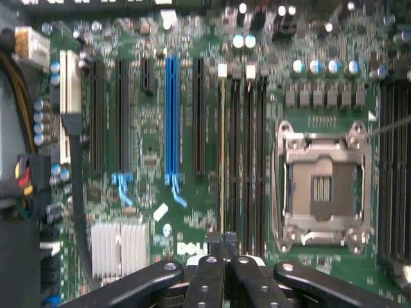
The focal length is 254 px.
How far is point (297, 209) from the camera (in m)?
0.195
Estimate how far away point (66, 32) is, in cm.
20.6
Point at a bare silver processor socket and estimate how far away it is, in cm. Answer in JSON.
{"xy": [321, 186], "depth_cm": 19.4}
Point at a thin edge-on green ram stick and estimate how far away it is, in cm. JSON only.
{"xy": [221, 147], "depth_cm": 19.7}
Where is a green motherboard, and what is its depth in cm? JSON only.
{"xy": [147, 128], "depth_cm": 20.5}
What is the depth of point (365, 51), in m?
0.193
